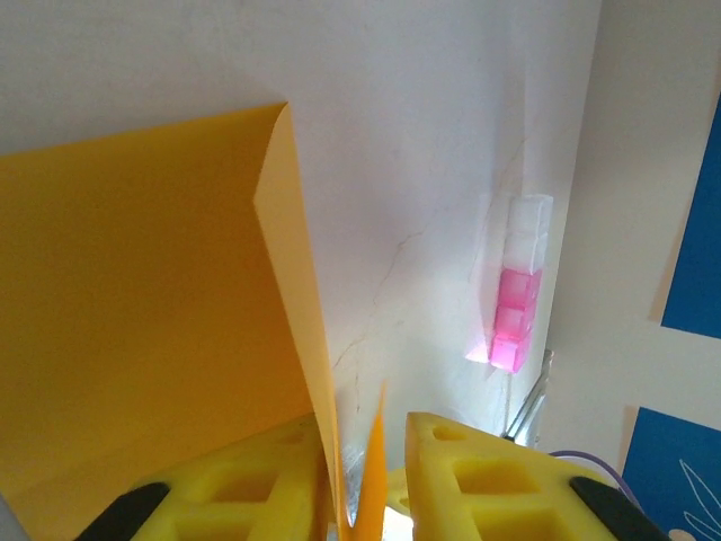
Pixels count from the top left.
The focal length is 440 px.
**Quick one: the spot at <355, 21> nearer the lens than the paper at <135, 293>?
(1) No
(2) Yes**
(1) No

